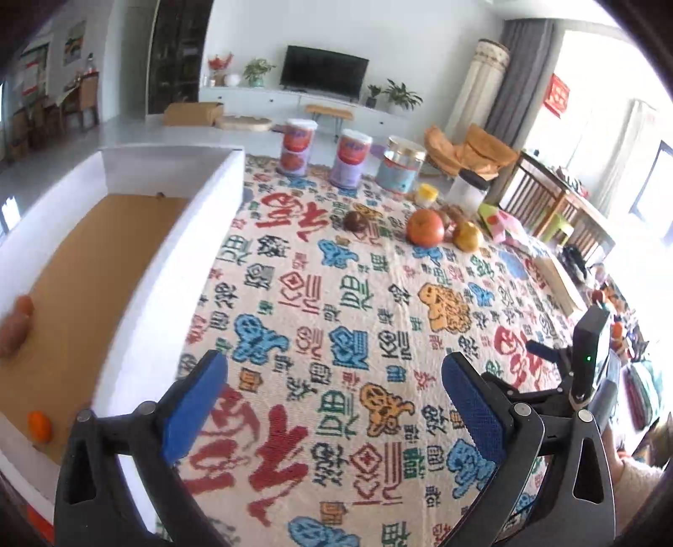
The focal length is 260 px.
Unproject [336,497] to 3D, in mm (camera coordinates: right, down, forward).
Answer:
(3, 190, 167)

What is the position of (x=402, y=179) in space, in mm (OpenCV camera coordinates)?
(150, -212, 516)

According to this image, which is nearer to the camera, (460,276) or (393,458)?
(393,458)

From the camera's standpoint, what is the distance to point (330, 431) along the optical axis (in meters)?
0.21

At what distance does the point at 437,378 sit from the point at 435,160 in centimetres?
203.3

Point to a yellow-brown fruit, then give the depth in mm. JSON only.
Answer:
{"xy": [468, 236], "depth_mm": 453}

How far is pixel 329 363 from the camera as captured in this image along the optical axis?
26.0 cm

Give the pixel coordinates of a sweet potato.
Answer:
(15,326)

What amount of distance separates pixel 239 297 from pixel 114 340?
0.565 ft

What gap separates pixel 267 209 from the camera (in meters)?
0.42

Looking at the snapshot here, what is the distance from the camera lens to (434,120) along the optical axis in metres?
2.45

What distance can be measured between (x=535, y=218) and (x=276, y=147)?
2359 mm

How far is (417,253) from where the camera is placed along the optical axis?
0.43 metres

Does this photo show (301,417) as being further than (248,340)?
No

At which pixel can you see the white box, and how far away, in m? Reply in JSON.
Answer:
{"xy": [177, 269], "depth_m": 0.203}

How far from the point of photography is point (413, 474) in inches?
7.48

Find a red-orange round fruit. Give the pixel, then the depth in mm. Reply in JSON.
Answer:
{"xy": [425, 227], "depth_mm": 408}

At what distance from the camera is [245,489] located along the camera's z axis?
155 mm

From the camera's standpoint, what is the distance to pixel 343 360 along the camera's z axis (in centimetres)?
26.7

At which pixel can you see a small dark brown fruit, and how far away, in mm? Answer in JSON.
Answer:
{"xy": [356, 219], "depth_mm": 419}

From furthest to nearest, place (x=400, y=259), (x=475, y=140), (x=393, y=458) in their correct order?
1. (x=475, y=140)
2. (x=400, y=259)
3. (x=393, y=458)

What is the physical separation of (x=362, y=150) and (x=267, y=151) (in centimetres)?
176.9
